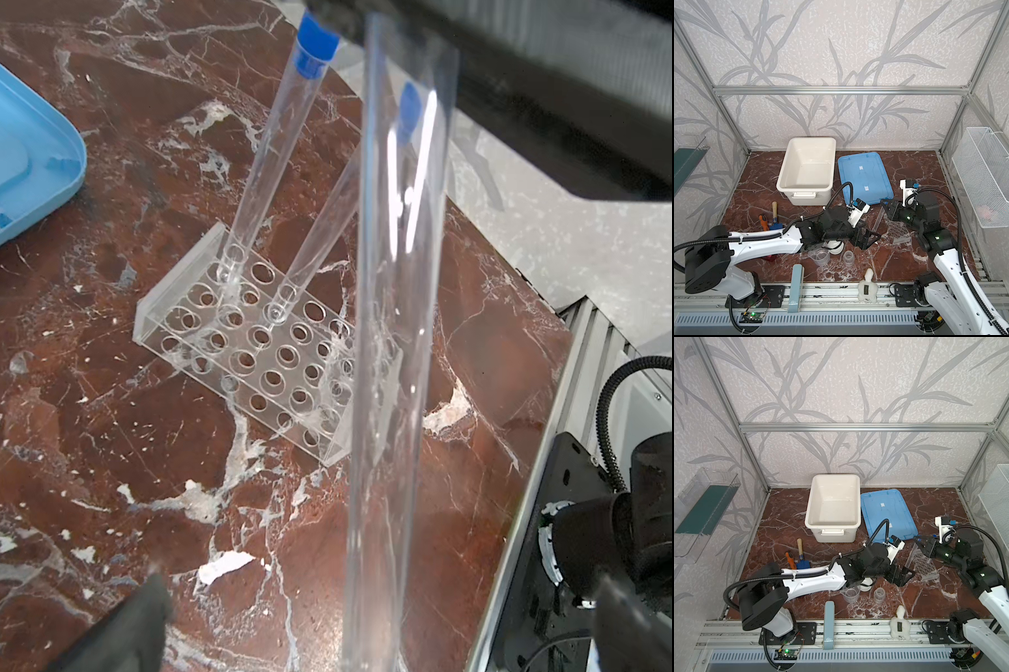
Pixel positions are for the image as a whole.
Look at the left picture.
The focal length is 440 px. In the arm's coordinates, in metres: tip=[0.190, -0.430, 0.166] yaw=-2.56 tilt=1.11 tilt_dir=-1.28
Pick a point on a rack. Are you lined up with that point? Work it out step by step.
Rack: at (270, 349)
Going straight down, the gripper lands at: (208, 640)
Gap right in the image: about 0.009 m
Gap up in the image: about 0.152 m
Image right, in the arm's axes = (cos(yaw), sin(yaw)) = (cos(-2.56), sin(-2.56)) = (-0.836, -0.549)
Image up, in the arm's axes = (-sin(yaw), cos(yaw)) = (0.549, -0.836)
Move = gap right * image right + gap up * image up = 0.009 * (-0.836, -0.549) + 0.152 * (0.549, -0.836) = (0.076, -0.132) m
New position = tip + move = (0.190, -0.430) + (0.076, -0.132) = (0.266, -0.562) m
Distance to move = sqrt(0.076^2 + (-0.132)^2) = 0.152 m
Lined up (within 0.02 m)? 0.152 >= 0.02, so no
